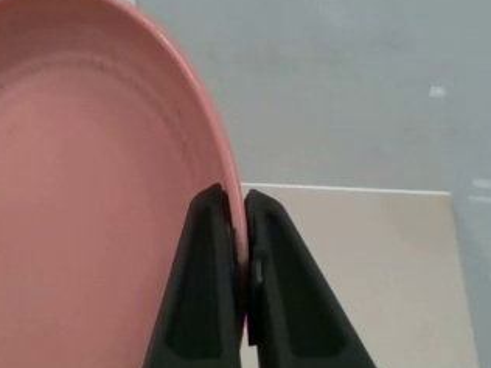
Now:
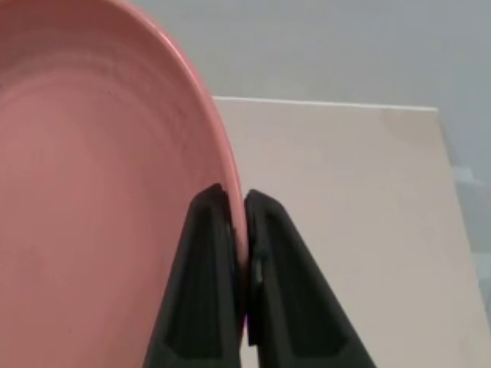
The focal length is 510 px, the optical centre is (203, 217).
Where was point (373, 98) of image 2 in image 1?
[375, 183]
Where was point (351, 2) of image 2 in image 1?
[343, 83]
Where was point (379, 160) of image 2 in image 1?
[377, 277]
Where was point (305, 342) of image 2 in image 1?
on the gripper
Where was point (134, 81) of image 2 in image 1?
moved
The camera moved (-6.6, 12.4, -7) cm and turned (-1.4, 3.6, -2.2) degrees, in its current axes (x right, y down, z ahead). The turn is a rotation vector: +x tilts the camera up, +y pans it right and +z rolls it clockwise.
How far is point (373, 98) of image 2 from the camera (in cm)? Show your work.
Same point in image 1: (375, 183)
Lens distortion: small
With the camera's turn undone = (375, 183) rotated by (1.4, -3.6, 2.2) degrees = (342, 177)
Parallax in y = 177 - 98 = 79 px
Pixels from centre = 177 - 217 = -40 px
Depth = (focal length · move down - pixels from centre · move ahead) / parallax = (510 · 12.4 - (-40) · (-7)) / 79 = (6324 - 280) / 79 = 6044 / 79 = 76.5 cm
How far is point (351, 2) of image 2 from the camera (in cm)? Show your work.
Same point in image 1: (343, 83)
Lens distortion: small
With the camera's turn undone = (343, 83) rotated by (1.4, -3.6, 2.2) degrees = (315, 77)
Parallax in y = 77 - 2 = 75 px
Pixels from centre = 77 - 217 = -140 px
Depth = (focal length · move down - pixels from centre · move ahead) / parallax = (510 · 12.4 - (-140) · (-7)) / 75 = (6324 - 980) / 75 = 5344 / 75 = 71.3 cm
